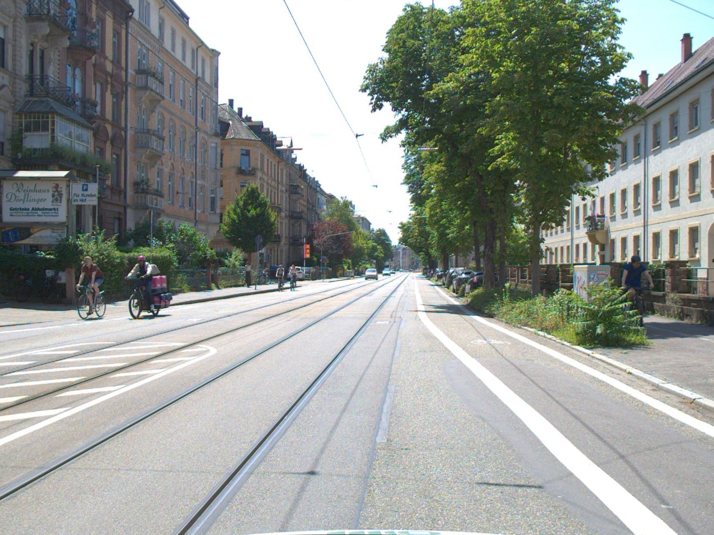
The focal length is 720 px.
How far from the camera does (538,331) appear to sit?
16697mm

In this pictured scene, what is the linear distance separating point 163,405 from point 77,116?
3166 cm

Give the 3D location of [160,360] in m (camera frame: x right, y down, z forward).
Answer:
(-3.15, 1.42, 11.49)

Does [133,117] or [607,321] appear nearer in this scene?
[607,321]

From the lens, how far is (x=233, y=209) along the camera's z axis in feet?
228

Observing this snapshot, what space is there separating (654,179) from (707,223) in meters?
8.25

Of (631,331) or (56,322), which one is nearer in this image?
(631,331)

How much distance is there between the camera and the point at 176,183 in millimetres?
55862

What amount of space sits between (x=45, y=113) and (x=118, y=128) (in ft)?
39.5

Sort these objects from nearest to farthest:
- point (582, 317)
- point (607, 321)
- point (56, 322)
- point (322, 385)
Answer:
point (322, 385) → point (607, 321) → point (582, 317) → point (56, 322)

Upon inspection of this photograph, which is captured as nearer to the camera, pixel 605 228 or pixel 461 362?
pixel 461 362

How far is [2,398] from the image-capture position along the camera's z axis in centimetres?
811

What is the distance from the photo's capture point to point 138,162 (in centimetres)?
4728

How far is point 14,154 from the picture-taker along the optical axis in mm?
32940

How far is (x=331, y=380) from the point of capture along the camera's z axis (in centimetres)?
960

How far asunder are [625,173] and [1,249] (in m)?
37.1

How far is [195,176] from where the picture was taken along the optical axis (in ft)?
198

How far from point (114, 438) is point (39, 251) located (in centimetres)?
2822

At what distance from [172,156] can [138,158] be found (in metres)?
8.07

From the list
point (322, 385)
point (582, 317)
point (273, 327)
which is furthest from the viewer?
point (273, 327)

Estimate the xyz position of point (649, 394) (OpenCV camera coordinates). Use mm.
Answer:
(3661, 1514, 9085)

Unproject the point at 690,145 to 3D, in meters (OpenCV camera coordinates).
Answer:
(16.54, -5.76, 36.00)

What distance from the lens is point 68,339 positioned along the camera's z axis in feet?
46.5
